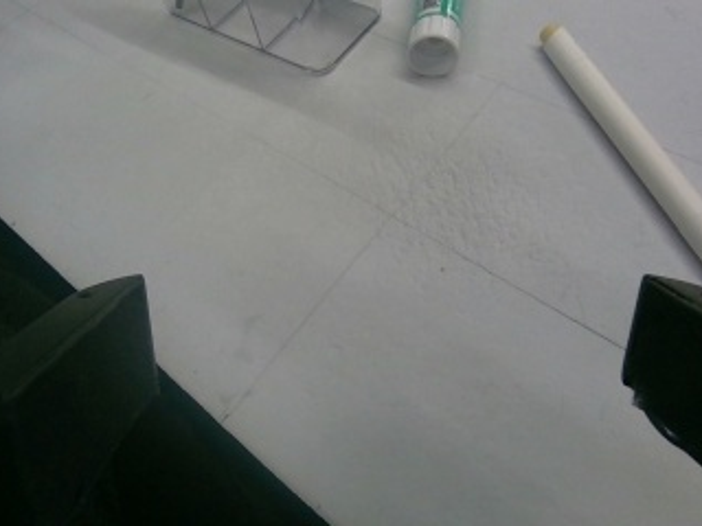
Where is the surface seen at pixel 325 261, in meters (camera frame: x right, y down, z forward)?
(-0.011, 0.000, 0.204)

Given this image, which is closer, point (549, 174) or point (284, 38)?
point (549, 174)

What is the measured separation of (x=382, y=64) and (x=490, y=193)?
3.82 inches

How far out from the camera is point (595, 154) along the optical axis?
0.690 ft

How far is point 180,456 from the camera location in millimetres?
177

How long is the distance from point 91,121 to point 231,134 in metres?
0.086

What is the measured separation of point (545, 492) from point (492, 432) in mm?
24

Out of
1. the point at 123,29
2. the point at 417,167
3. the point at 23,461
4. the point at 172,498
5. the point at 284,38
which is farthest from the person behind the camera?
the point at 123,29

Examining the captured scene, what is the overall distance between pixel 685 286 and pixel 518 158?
140mm

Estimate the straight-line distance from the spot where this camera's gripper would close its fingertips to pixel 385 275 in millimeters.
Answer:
85

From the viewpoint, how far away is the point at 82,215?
0.232 meters

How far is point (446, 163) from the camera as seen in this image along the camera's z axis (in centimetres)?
21.8

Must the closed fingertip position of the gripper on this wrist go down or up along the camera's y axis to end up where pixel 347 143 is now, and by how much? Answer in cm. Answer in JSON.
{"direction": "up", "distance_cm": 6.4}

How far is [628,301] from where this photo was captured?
18.0 centimetres

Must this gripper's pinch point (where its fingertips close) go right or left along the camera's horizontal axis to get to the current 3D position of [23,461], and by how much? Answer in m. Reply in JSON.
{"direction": "left", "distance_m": 0.045}

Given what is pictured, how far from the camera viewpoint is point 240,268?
0.208 m

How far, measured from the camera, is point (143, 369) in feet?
0.276

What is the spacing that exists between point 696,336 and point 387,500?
0.385 ft

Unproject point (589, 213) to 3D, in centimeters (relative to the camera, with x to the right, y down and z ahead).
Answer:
(9.8, -2.0, 19.8)

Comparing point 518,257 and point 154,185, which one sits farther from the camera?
point 154,185

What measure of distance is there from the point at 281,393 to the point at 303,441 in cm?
2.0

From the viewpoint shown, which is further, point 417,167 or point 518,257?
point 417,167

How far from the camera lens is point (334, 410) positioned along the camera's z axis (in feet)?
0.577

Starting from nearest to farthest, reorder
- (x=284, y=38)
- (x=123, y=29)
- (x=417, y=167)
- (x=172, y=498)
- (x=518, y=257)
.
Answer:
(x=172, y=498)
(x=518, y=257)
(x=417, y=167)
(x=284, y=38)
(x=123, y=29)

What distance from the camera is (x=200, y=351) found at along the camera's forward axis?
19.3 centimetres

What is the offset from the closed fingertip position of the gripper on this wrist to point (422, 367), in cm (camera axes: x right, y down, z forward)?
(2.0, 3.3, 6.6)

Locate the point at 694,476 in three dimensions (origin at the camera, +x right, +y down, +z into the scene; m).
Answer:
(0.109, 0.068, 0.153)
